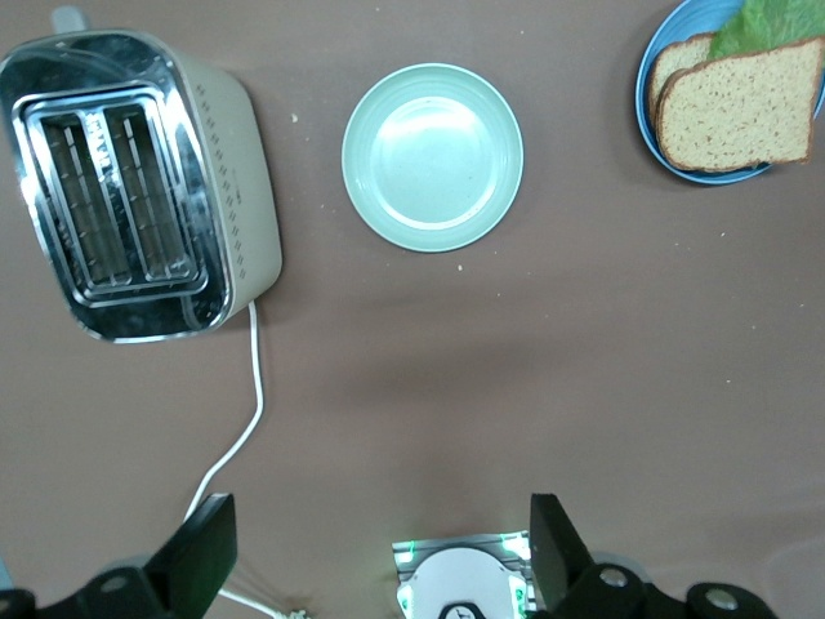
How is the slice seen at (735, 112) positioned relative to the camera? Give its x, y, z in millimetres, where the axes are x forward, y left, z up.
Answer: [501, -323, 205]
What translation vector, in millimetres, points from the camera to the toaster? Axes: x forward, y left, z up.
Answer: [411, 233, 144]
